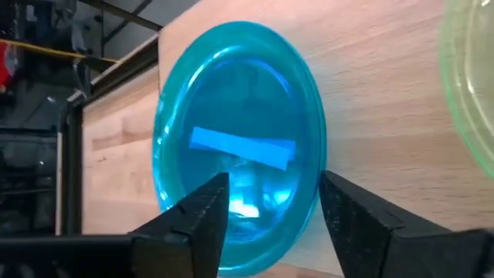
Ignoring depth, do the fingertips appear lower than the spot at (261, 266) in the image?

no

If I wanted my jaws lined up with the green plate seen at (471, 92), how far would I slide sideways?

right 74 mm

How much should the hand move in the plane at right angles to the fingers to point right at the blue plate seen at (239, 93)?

left 19 mm, up 26 mm

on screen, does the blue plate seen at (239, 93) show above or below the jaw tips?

above

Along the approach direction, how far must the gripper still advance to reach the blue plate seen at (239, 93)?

72 mm

